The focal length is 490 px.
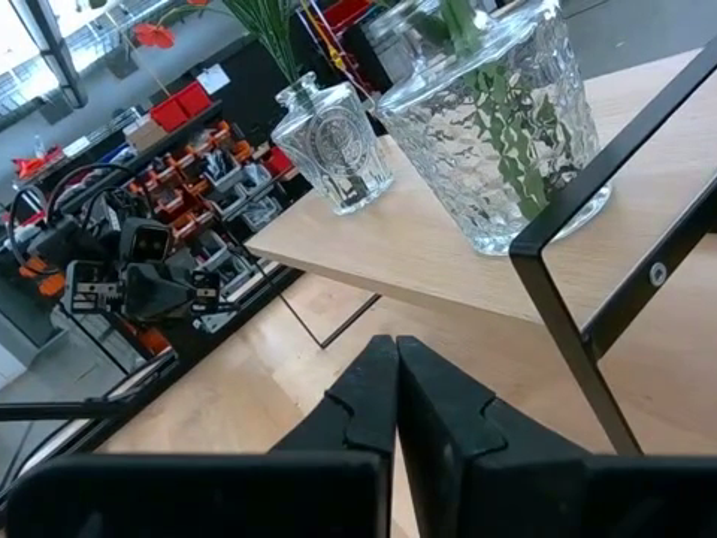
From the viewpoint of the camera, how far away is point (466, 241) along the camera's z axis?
0.731ft

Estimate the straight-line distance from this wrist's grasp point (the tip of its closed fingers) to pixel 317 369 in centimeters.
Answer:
41.8

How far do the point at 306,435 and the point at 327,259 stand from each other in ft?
0.823

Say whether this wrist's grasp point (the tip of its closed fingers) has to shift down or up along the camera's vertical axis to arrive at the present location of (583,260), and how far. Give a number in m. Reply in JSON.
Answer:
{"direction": "up", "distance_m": 0.022}

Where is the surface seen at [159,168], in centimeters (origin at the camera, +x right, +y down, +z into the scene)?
(-93.2, -47.0, 222.9)

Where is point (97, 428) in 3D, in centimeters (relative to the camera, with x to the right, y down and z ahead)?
(-38.1, 23.2, 68.9)

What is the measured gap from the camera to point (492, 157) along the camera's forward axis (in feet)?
0.552

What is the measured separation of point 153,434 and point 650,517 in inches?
26.63

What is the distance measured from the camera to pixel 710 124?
0.187 meters

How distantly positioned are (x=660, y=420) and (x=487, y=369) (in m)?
0.126

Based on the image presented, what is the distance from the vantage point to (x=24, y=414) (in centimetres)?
64.0

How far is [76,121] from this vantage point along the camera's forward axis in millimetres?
3884

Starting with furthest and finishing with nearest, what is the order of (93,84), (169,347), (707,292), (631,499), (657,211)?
(93,84) → (169,347) → (707,292) → (657,211) → (631,499)

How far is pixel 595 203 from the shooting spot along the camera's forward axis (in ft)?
0.606

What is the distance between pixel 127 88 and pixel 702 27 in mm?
4105

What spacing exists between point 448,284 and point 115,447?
62.9 centimetres

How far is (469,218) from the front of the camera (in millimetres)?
191

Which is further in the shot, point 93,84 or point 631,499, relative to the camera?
point 93,84

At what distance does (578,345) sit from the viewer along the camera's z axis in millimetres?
139

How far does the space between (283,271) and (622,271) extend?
677 mm

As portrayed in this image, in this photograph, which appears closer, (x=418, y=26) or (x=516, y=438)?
(x=516, y=438)

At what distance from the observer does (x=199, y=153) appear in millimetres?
2241

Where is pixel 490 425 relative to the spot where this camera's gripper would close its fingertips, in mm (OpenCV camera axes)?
(10, 2, -44)

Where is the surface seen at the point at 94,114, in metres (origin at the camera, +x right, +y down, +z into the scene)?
(-2.181, -1.278, 3.919)

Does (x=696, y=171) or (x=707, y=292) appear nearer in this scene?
(x=696, y=171)

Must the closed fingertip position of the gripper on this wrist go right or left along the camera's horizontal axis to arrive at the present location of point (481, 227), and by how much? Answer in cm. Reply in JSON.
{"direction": "right", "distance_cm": 4.1}

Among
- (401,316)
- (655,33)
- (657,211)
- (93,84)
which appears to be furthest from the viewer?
(93,84)
